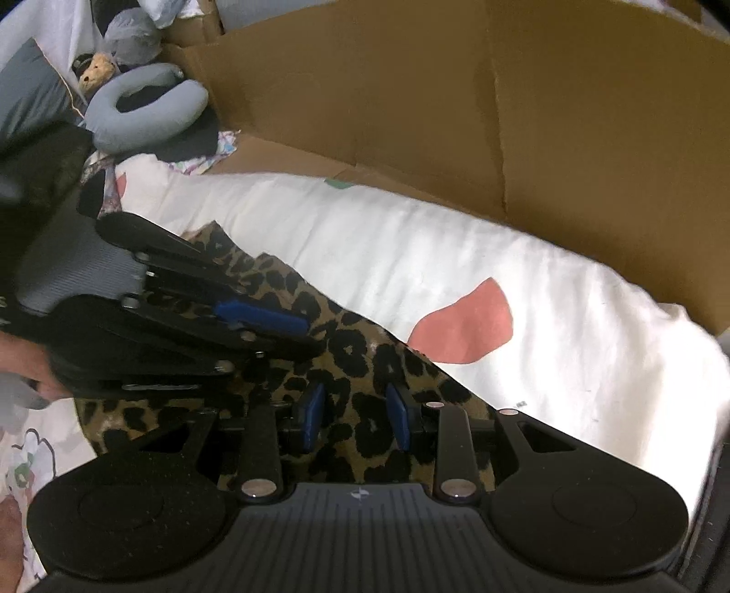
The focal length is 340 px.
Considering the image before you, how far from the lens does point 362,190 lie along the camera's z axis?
312 mm

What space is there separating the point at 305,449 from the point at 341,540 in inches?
1.82

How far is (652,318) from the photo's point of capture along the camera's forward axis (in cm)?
15.0

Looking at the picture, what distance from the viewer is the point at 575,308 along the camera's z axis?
0.185 m

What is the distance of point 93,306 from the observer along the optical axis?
10.3 cm

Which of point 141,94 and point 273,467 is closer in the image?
point 273,467

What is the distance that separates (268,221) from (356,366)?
197mm

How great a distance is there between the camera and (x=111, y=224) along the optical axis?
14.0 cm

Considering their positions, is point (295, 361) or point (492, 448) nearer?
point (492, 448)

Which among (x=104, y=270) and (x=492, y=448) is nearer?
(x=492, y=448)

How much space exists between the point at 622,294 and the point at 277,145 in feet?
1.638

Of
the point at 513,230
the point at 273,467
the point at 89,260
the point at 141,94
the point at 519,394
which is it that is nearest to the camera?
the point at 273,467

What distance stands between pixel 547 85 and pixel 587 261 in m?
0.122

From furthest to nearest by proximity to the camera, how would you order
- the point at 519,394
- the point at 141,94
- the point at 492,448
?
the point at 141,94
the point at 519,394
the point at 492,448

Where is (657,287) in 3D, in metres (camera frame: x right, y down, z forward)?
(0.210, -0.018, 0.177)

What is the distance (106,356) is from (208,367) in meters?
0.047

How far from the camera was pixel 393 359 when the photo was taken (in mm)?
163

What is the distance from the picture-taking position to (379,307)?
0.723ft

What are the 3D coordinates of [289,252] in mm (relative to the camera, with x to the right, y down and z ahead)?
(-61, -49, 268)

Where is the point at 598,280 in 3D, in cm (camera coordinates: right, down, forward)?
(15.5, -2.1, 18.7)

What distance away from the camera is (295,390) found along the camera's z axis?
17.4 cm

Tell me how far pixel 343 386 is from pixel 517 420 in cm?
9.8

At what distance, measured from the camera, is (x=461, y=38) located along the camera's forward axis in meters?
0.169
